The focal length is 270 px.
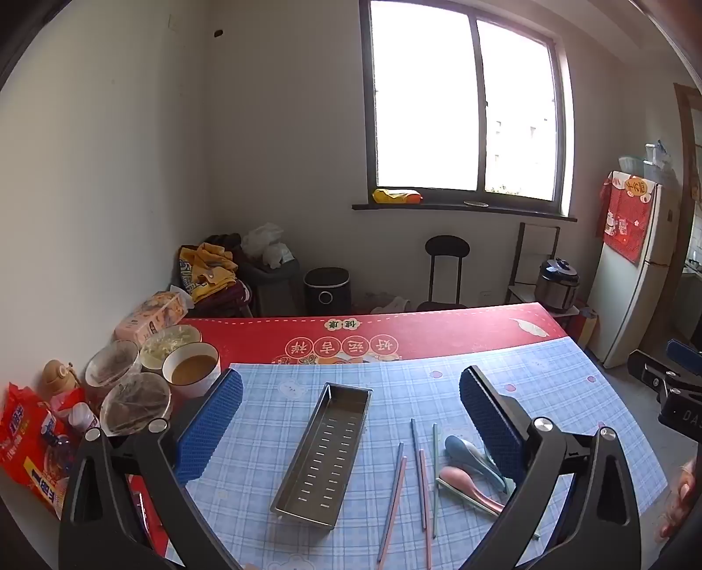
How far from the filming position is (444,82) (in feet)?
3.724

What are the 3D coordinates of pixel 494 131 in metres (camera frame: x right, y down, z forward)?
(0.896, -0.983, 1.270)

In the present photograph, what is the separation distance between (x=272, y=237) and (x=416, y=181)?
865mm

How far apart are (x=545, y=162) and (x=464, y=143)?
2.199ft

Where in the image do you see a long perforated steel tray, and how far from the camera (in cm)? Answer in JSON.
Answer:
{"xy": [322, 451], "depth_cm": 41.8}

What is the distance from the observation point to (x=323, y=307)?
1.321m

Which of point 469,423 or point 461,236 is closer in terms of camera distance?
point 469,423

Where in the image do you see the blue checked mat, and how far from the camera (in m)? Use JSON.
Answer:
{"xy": [548, 395], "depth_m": 0.462}

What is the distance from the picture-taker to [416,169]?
139.9cm

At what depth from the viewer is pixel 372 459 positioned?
40.0 centimetres

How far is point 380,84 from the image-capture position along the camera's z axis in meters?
1.159

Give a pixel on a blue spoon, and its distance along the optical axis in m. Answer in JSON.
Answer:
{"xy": [465, 451], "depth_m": 0.369}

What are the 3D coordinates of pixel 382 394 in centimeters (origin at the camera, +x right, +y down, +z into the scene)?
(7.0, 21.5, 53.5)

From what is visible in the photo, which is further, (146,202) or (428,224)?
(428,224)

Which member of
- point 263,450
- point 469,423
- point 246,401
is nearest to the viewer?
point 263,450

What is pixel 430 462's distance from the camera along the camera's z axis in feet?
1.256

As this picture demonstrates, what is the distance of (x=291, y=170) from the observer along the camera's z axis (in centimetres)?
126.0

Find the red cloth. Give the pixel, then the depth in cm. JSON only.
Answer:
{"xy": [439, 327], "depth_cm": 73.3}

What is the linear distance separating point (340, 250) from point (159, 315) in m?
0.977

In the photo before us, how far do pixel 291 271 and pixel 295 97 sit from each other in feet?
2.955

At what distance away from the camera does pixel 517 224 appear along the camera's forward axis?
1391 millimetres

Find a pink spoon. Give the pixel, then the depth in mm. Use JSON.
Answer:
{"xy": [460, 480], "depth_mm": 326}
